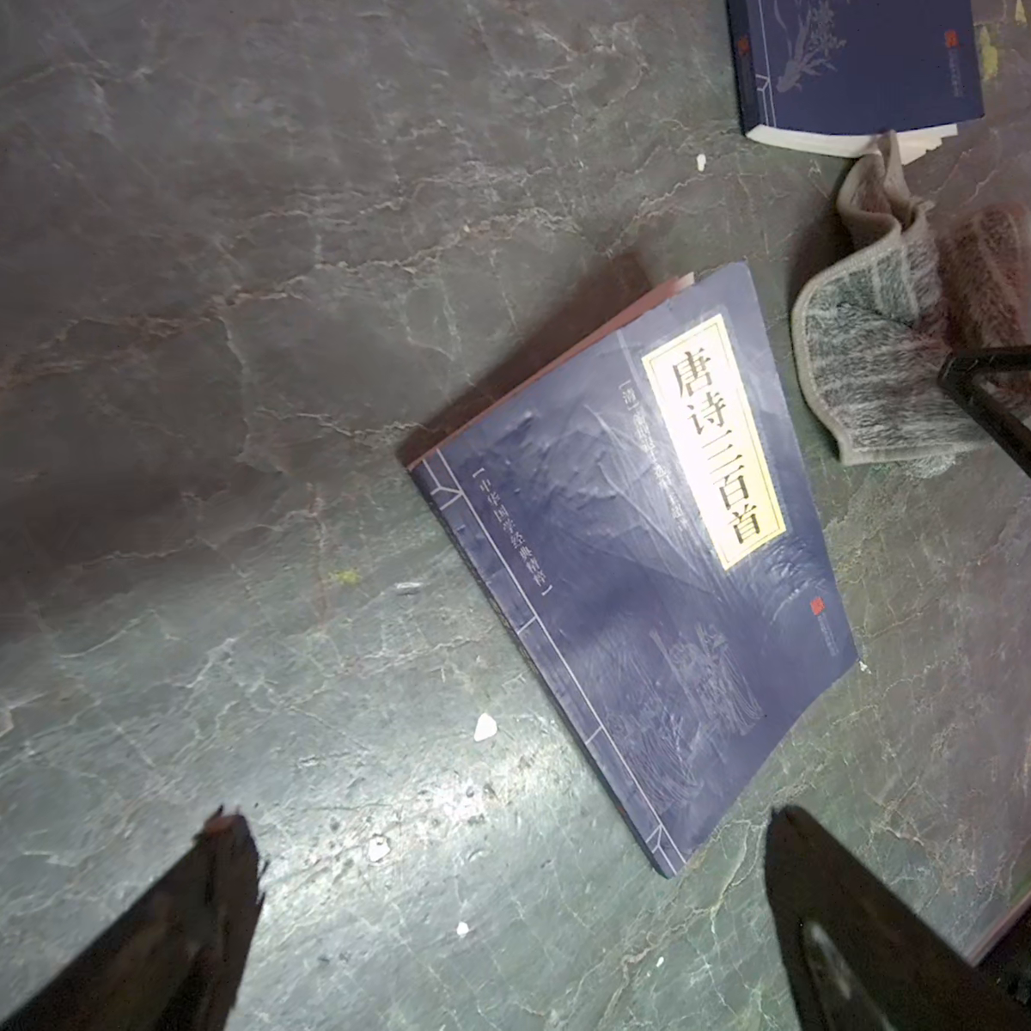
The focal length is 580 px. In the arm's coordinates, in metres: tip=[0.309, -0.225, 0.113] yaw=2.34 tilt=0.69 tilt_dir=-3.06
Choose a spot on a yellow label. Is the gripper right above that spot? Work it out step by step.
Yellow label: pixel (693, 374)
Spot straight below the gripper: (363, 695)
Gap right in the image ≈ 0.114 m
Gap up in the image ≈ 0.104 m
Image right, in the arm's axes = (cos(yaw), sin(yaw)) = (cos(2.34), sin(2.34)) = (-0.696, 0.718)
Image up, in the arm's axes = (-sin(yaw), cos(yaw)) = (-0.718, -0.696)
Move = gap right × image right + gap up × image up = 0.114 × (-0.696, 0.718) + 0.104 × (-0.718, -0.696) = (-0.154, 0.009) m
Target = tip + move = (0.309, -0.225) + (-0.154, 0.009) = (0.155, -0.216) m
Distance to move = √((-0.154)² + 0.009²) = 0.154 m
Lined up (within 0.02 m)? 0.154 ≥ 0.02, so no
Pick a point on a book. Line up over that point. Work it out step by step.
Book: pixel (619, 496)
Spot straight below the gripper: (363, 695)
Gap right in the image ≈ 0.091 m
Gap up in the image ≈ 0.061 m
Image right, in the arm's axes = (cos(yaw), sin(yaw)) = (cos(2.34), sin(2.34)) = (-0.696, 0.718)
Image up, in the arm's axes = (-sin(yaw), cos(yaw)) = (-0.718, -0.696)
Move = gap right × image right + gap up × image up = 0.091 × (-0.696, 0.718) + 0.061 × (-0.718, -0.696) = (-0.107, 0.023) m
Target = tip + move = (0.309, -0.225) + (-0.107, 0.023) = (0.202, -0.202) m
Distance to move = √((-0.107)² + 0.023²) = 0.109 m
Lined up before moving (within 0.02 m)? 0.109 ≥ 0.02, so no
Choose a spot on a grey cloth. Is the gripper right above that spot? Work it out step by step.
Grey cloth: pixel (923, 295)
Spot straight below the gripper: (363, 695)
Gap right in the image ≈ 0.255 m
Gap up in the image ≈ 0.154 m
Image right, in the arm's axes = (cos(yaw), sin(yaw)) = (cos(2.34), sin(2.34)) = (-0.696, 0.718)
Image up, in the arm's axes = (-sin(yaw), cos(yaw)) = (-0.718, -0.696)
Move = gap right × image right + gap up × image up = 0.255 × (-0.696, 0.718) + 0.154 × (-0.718, -0.696) = (-0.288, 0.076) m
Target = tip + move = (0.309, -0.225) + (-0.288, 0.076) = (0.021, -0.149) m
Distance to move = √((-0.288)² + 0.076²) = 0.298 m
Lined up (within 0.02 m)? 0.298 ≥ 0.02, so no
